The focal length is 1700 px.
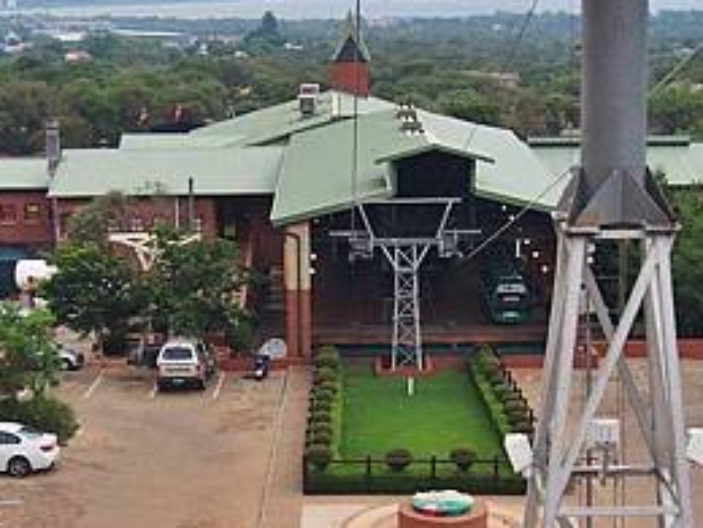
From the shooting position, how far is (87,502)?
25.8 m

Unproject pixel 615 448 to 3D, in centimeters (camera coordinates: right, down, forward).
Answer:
(196, 137, 1256)

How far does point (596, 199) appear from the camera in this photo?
10.0m

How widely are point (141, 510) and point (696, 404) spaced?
1231 cm

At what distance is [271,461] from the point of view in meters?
28.4

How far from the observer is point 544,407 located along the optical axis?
1032 cm

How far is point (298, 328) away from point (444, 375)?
3.45 m

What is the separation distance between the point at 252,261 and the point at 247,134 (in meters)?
11.5

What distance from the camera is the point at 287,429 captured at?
1211 inches

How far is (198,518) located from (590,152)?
15885 mm

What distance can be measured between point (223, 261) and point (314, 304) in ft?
23.3

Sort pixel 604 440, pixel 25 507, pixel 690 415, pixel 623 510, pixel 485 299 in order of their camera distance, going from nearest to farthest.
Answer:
pixel 623 510
pixel 604 440
pixel 25 507
pixel 690 415
pixel 485 299

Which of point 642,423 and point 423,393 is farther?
point 423,393

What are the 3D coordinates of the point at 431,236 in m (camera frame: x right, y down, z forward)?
(1.79, -0.60, 38.03)

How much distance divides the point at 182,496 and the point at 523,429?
6924 millimetres

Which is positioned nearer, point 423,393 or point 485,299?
point 423,393

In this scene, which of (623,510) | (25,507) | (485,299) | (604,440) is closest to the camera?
(623,510)

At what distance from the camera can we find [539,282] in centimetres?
4207

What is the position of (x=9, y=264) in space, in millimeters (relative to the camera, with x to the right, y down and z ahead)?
(-8954, 7, 44502)

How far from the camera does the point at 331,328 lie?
3829 cm

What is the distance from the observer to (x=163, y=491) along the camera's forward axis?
2648 cm

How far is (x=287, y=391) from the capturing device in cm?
3402

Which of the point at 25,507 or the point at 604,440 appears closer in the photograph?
the point at 604,440
